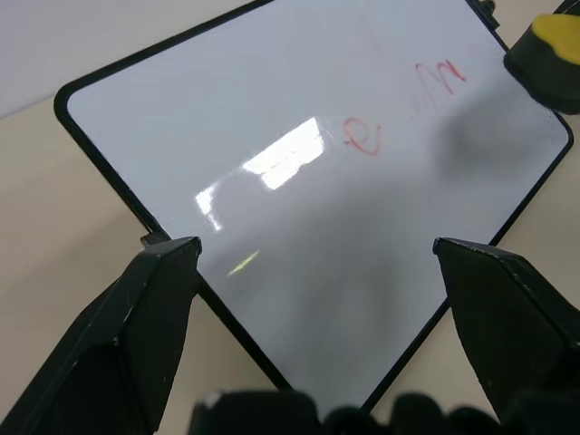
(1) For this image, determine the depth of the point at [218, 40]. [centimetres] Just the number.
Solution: 16.2
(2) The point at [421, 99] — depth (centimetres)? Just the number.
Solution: 20.2
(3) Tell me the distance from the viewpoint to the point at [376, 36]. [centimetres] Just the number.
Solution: 19.9
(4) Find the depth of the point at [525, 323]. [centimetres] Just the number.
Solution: 6.7
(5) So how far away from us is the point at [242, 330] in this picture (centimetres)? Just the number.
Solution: 14.0
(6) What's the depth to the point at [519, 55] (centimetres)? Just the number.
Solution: 13.1
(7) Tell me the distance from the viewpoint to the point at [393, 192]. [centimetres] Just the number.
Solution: 18.3
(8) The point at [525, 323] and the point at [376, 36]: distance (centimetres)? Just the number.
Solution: 18.0
